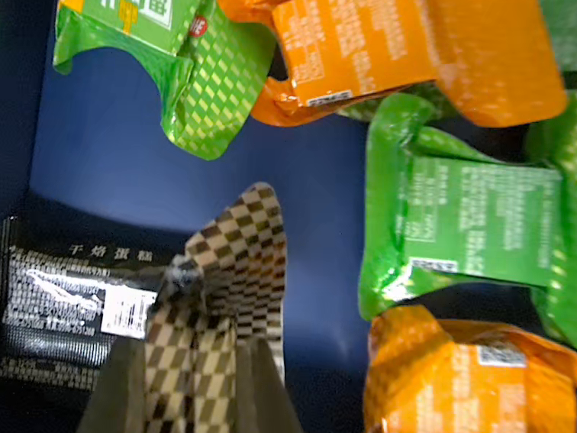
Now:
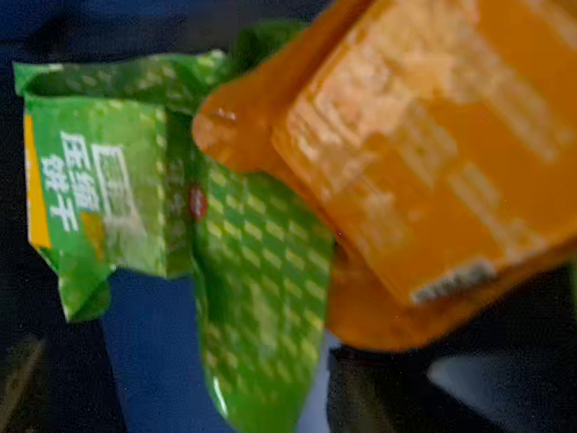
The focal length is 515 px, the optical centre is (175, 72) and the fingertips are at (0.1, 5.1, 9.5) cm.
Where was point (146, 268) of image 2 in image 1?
[159, 49]
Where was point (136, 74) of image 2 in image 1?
out of view
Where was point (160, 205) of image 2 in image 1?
[188, 17]
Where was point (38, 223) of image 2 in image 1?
out of view
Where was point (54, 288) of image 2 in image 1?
[40, 42]
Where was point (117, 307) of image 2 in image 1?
[75, 73]
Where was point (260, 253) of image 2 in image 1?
[229, 65]
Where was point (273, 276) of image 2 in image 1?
[231, 79]
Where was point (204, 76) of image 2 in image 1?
out of view
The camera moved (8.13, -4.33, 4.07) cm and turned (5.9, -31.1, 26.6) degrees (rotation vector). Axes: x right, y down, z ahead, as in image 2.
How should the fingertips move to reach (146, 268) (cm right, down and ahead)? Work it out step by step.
Match in image 1: (159, 49)
Lens distortion: small
Without the rotation = (159, 49) rotated by (-5.9, 31.1, -26.6) degrees = (456, 41)
Disparity in x = 456 - 146 = 310 px
Pixels from centre = 456 - 175 = 281 px
Depth = (focal length * move right - pixels from centre * move ahead) / disparity = (515 * 8.13 - 281 * 4.07) / 310 = (4186.95 - 1143.67) / 310 = 3043.28 / 310 = 9.8 cm
Right of the camera ~ -0.6 cm
Down from the camera ~ 3.5 cm
Offset = (right, down, depth) - fingertips = (-0.6, 3.5, 9.8) - (0.1, 5.1, 9.5) = (-0.7, -1.6, 0.3) cm
If I closed now, would that point be between the fingertips? maybe
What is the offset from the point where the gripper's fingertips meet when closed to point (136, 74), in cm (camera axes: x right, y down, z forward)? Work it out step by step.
Match in image 1: out of view, so can't triangulate
Depth ~ 10.7 cm
Right of the camera = (x - centre x) * depth / focal length = (136 - 175) * 10.7 / 515 = -0.8 cm
Down from the camera = (y - centre y) * depth / focal length = (74 - 72) * 10.7 / 515 = 0.0 cm
Offset = (right, down, depth) - fingertips = (-0.8, 0.0, 10.7) - (0.1, 5.1, 9.5) = (-0.9, -5.1, 1.2) cm
If I closed now, would that point be between the fingertips? no
